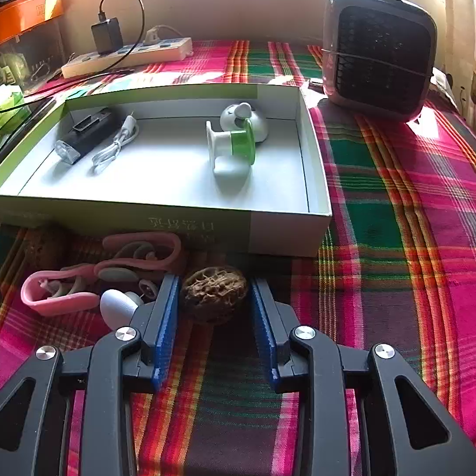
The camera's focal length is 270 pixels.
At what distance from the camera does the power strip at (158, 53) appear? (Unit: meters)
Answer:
Approx. 0.375m.
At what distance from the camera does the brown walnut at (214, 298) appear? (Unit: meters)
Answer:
Approx. 0.106m.
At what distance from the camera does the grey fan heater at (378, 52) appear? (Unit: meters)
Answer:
Approx. 0.178m.
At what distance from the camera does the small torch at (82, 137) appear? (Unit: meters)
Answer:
Approx. 0.211m.
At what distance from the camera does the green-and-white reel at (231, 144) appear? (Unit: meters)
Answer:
Approx. 0.175m.
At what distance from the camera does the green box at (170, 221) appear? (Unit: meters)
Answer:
Approx. 0.132m.
